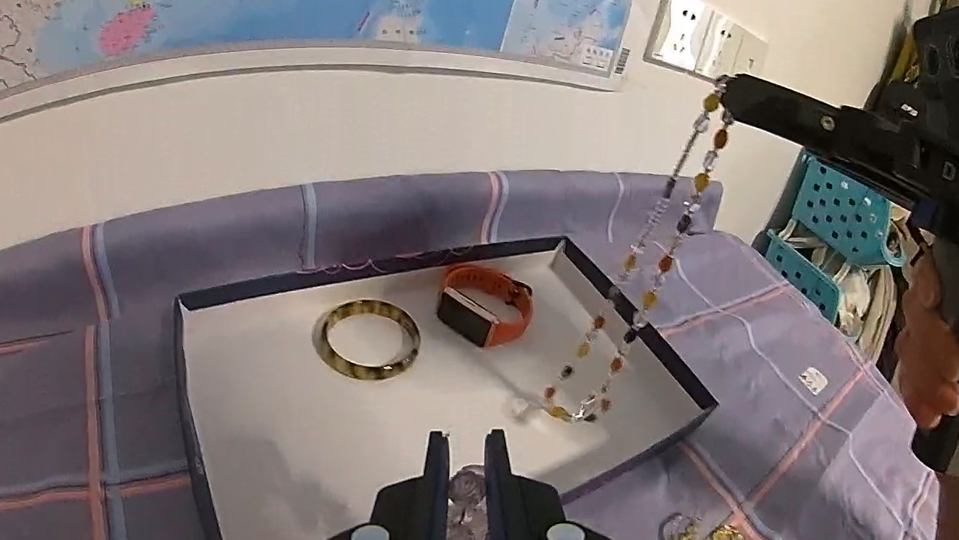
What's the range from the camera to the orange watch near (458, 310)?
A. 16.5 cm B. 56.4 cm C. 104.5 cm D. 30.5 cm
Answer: D
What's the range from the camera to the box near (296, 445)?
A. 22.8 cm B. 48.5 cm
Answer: A
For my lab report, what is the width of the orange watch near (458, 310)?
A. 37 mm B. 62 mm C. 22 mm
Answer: B
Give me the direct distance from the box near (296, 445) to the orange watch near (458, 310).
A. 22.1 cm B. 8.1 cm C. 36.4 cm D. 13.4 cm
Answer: D
